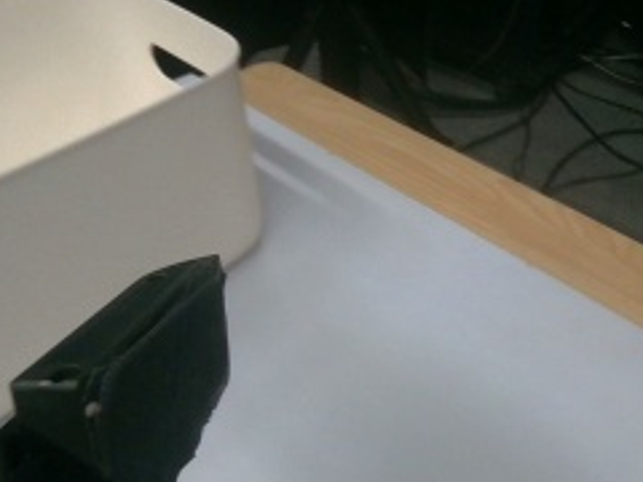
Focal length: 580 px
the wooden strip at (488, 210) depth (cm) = 47.6
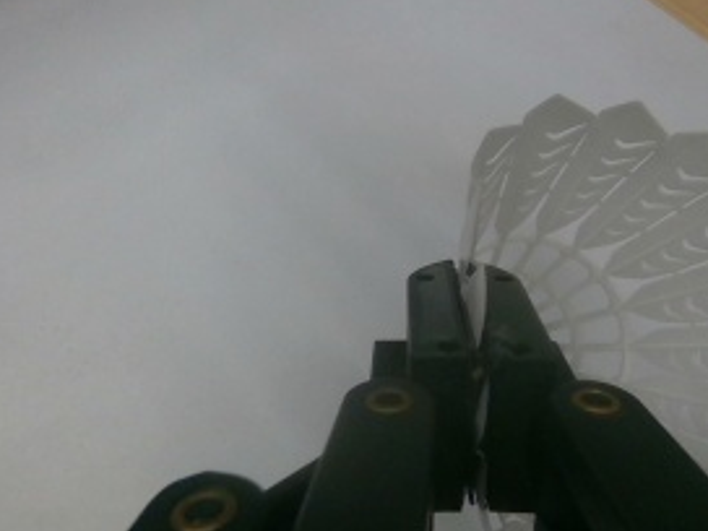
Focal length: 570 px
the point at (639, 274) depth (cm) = 15.2
